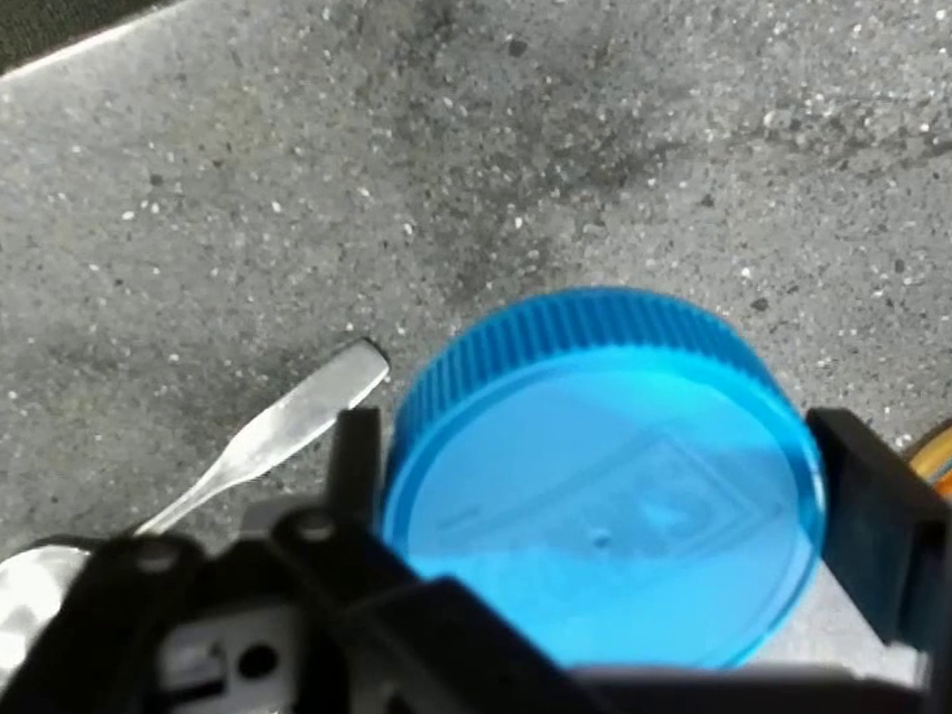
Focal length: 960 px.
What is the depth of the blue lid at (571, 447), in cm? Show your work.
Real span ≈ 6.9 cm
Edges: (435, 359), (798, 594)
Span in the image = sqrt((798 - 435)^2 + (594 - 359)^2) = 432 px
Distance from the camera = focal length * real span / span in the image = 960 * 6.9 / 432 = 15.3 cm
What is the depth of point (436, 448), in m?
0.147
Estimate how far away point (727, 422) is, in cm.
14.4
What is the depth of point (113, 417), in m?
0.282
